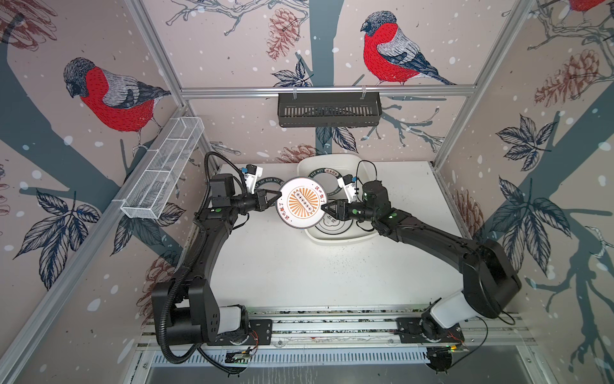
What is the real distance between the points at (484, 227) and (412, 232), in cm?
56.6
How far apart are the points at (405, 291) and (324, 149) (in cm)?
73.3
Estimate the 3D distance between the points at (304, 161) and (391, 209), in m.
0.558
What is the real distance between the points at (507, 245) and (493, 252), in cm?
48.6
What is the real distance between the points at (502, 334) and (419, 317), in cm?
26.4
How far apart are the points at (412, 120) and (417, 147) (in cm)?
17.8
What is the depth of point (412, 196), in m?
1.105
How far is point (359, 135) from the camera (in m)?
1.155
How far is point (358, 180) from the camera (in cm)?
75.1
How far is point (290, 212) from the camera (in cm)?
79.7
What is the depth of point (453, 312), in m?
0.567
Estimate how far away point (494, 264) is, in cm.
48.1
